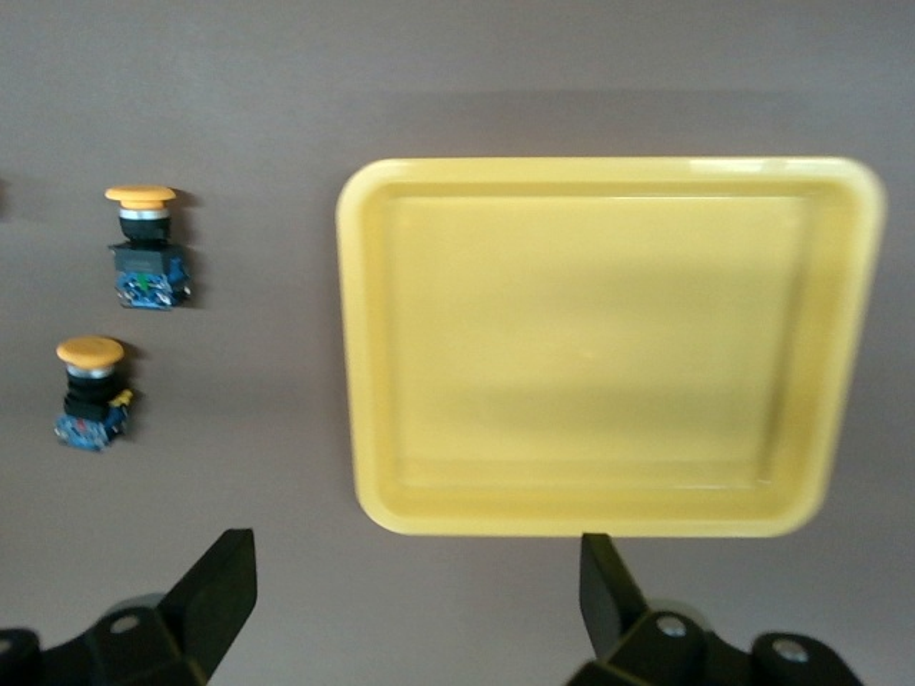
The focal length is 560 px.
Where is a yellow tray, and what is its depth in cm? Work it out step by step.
Position in the image: (595, 343)
Endpoints: (346, 346), (854, 346)
Size in the image = 854 − 346 = 508 px
Actual size ≈ 33.5 cm
Distance from the camera = focal length × actual size / size in the image = 560 × 33.5 / 508 = 36.9 cm
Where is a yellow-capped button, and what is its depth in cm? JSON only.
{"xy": [87, 350], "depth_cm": 37.9}
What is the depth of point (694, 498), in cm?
41.7
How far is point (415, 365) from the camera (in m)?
0.400
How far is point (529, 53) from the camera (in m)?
0.339
